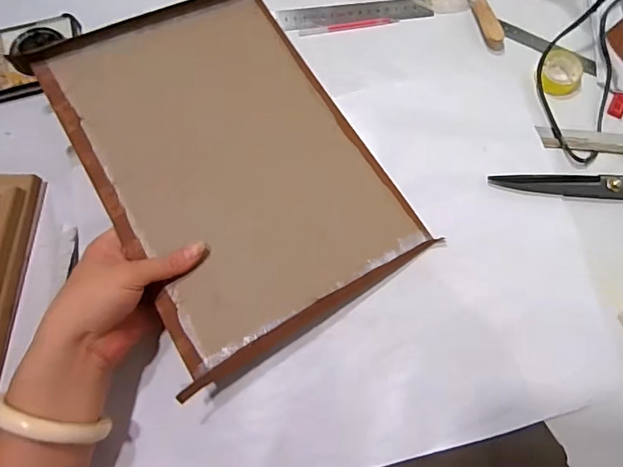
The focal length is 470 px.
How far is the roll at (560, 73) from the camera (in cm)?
47.5
